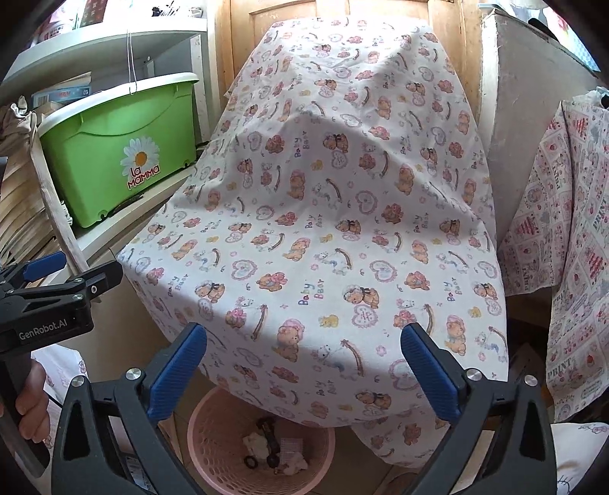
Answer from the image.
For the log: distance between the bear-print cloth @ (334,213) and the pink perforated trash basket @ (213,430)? Looks like 44.8 cm.
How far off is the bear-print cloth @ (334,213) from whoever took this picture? I'd estimate 34.4 cm.
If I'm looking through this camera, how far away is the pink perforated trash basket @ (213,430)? It's 32.6 cm away.
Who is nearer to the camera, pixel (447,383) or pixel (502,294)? The closer one is pixel (447,383).
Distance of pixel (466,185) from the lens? Roughly 33.2 cm.
